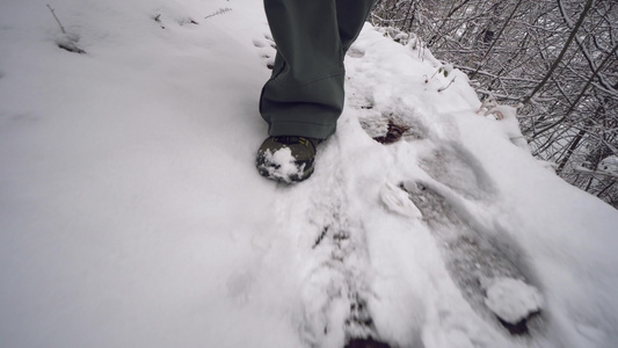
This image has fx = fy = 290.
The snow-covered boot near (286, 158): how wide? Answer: roughly 0.110 m
